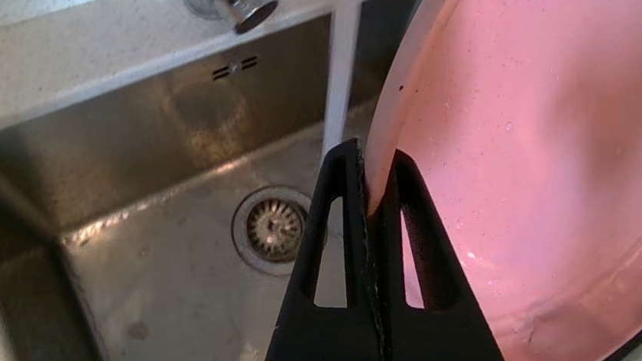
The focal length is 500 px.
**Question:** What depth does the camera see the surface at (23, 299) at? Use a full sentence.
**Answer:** The surface at (23, 299) sits 40.6cm from the camera.

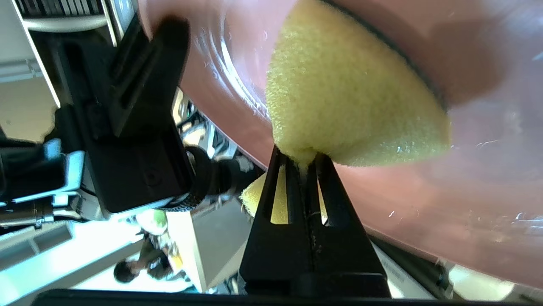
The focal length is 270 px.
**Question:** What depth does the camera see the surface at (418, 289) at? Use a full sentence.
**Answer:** The surface at (418, 289) sits 41.4cm from the camera.

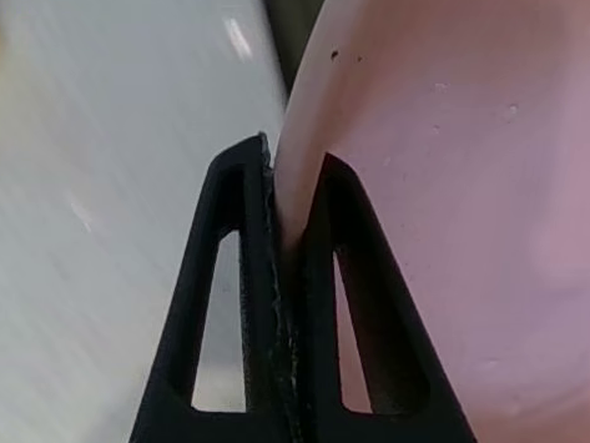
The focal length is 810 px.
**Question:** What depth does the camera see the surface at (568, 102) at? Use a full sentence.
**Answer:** The surface at (568, 102) sits 17.8cm from the camera.

